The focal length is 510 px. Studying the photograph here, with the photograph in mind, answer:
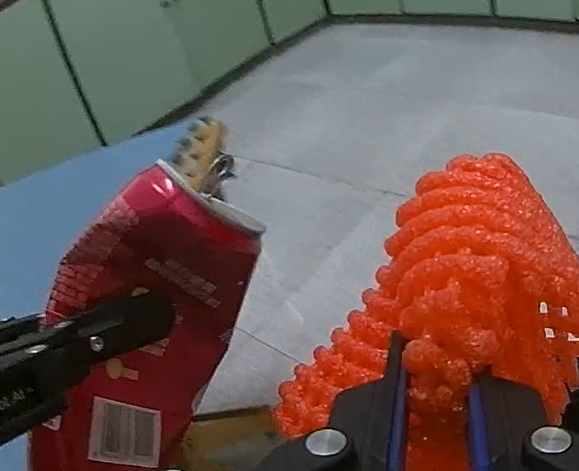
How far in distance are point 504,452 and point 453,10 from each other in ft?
7.39

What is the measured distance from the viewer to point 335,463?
7.5cm

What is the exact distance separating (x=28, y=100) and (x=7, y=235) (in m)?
1.31

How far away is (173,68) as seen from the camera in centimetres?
195.0

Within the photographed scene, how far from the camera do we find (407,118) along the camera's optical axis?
1.47 m

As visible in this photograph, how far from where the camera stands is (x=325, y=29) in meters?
2.47

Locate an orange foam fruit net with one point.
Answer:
[485, 263]

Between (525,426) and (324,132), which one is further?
(324,132)

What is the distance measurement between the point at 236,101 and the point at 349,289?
1.23 m

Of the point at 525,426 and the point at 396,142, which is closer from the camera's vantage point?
the point at 525,426

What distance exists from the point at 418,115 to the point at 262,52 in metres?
1.08

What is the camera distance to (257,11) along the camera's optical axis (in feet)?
7.08

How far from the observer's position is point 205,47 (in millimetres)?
2031

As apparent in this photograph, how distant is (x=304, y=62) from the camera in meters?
2.15

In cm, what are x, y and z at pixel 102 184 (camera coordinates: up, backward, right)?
(5.2, -51.9, -20.5)

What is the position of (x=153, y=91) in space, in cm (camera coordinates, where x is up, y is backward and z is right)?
(55.1, -192.6, -56.7)

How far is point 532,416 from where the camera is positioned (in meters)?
0.08

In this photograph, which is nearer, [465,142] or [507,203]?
[507,203]
